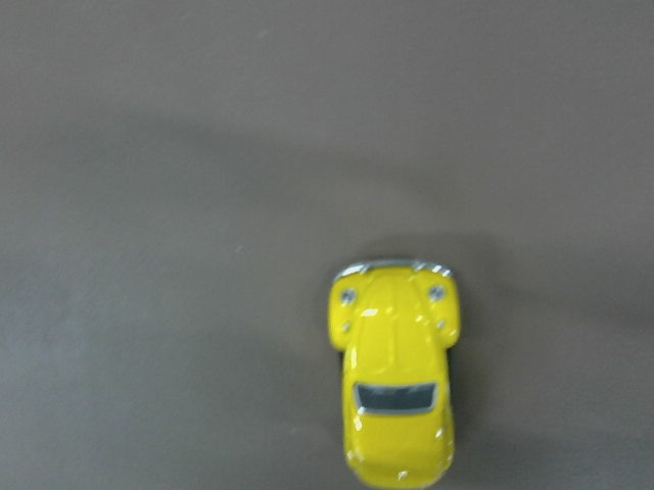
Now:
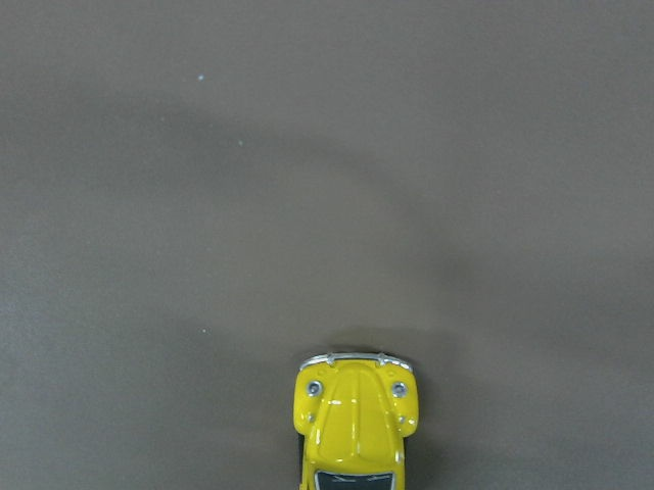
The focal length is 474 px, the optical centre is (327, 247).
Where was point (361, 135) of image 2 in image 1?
[334, 55]
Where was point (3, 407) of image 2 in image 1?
[54, 377]
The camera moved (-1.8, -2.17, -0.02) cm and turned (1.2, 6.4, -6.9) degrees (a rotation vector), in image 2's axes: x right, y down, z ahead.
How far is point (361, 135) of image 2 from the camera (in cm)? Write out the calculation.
In image 1: (334, 55)
Lens distortion: small
With the camera's turn undone = (334, 55) rotated by (-1.2, -6.4, 6.9) degrees = (304, 65)
Parallax in y = 65 - 135 = -70 px
Pixels from centre = 65 - 247 = -182 px
Depth = (focal length * move down - pixels from centre * move ahead) / parallax = (474 * (-2.17) - (-182) * (-0.02)) / (-70) = (-1028.58 - 3.64) / (-70) = -1032.22 / (-70) = 14.7 cm
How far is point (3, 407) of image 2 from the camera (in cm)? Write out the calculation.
In image 1: (54, 377)
Lens distortion: small
With the camera's turn undone = (54, 377) rotated by (-1.2, -6.4, 6.9) degrees = (-39, 358)
Parallax in y = 358 - 407 = -49 px
Pixels from centre = 358 - 247 = 111 px
Depth = (focal length * move down - pixels from centre * move ahead) / parallax = (474 * (-2.17) - 111 * (-0.02)) / (-49) = (-1028.58 - (-2.22)) / (-49) = -1026.36 / (-49) = 20.9 cm
